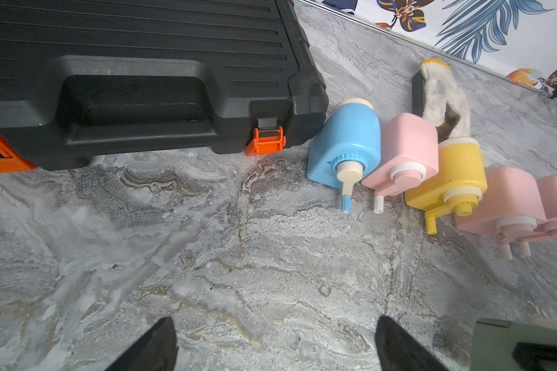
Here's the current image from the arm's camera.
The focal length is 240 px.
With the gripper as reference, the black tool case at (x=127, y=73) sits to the left.
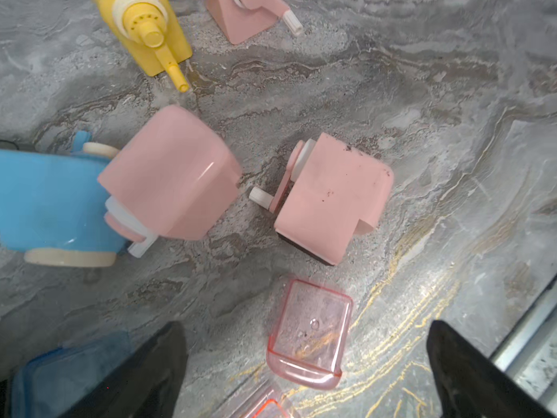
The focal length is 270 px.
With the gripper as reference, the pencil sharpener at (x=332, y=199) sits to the right.
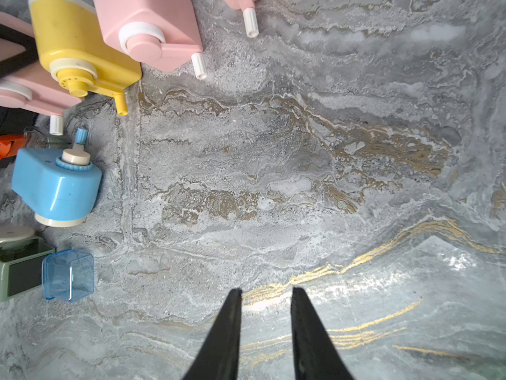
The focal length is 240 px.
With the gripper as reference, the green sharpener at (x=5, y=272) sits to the left.
